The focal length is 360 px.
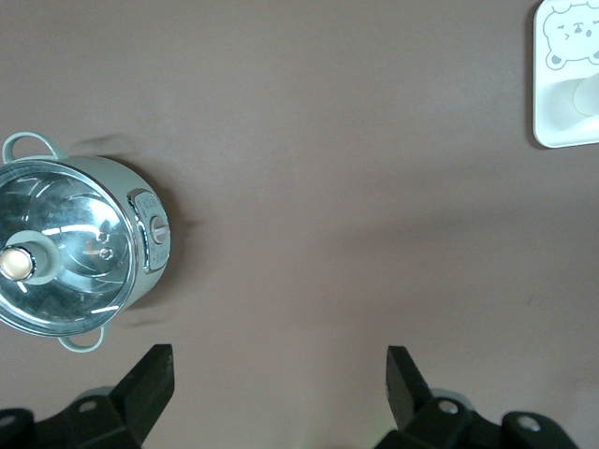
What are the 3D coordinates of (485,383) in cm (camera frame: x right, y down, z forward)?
(33.2, 28.0, 65.2)

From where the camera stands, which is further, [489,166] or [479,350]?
[479,350]

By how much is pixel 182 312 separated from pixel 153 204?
0.208 meters

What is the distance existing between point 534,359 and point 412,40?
58.5 cm

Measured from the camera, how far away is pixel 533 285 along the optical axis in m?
0.618

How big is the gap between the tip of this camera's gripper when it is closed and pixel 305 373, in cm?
52.7

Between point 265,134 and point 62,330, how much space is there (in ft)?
1.346

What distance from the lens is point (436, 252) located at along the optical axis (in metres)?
0.608

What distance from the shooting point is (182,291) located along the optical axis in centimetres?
62.5

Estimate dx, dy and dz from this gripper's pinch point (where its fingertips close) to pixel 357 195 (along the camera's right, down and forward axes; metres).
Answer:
(0.099, -0.117, 0.427)

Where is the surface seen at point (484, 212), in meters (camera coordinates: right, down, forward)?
(0.300, -0.026, 0.595)

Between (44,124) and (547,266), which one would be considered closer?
(44,124)

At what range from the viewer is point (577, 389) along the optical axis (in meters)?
0.654

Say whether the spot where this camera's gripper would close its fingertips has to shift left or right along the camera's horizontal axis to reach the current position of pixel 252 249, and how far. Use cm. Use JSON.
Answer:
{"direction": "left", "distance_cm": 7.4}

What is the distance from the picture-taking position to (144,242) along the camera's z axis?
0.490m

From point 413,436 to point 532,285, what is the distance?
2.116 feet

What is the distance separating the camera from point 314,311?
2.066 feet

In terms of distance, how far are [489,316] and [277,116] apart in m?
0.496

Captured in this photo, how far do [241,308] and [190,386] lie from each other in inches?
7.18

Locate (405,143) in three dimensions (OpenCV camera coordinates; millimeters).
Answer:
(164, -135, 575)

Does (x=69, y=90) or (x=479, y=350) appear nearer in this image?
(x=69, y=90)

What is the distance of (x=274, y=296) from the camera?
625 mm

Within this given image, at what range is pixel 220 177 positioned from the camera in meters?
0.588

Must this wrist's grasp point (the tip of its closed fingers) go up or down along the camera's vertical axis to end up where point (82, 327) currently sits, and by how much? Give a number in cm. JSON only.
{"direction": "down", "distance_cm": 7.7}

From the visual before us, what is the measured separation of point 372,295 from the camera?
2.045ft
